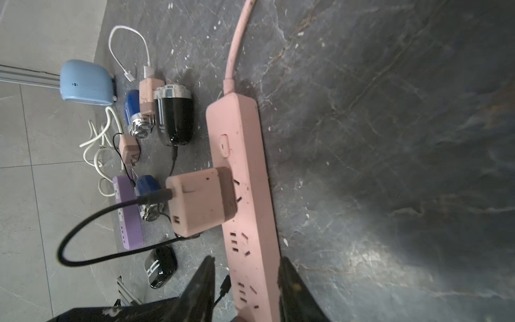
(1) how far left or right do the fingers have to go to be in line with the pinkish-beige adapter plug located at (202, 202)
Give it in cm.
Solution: left: 3.4 cm
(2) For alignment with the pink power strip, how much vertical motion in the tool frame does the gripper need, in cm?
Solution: up: 5.4 cm
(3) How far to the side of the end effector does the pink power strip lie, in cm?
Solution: left: 1.5 cm
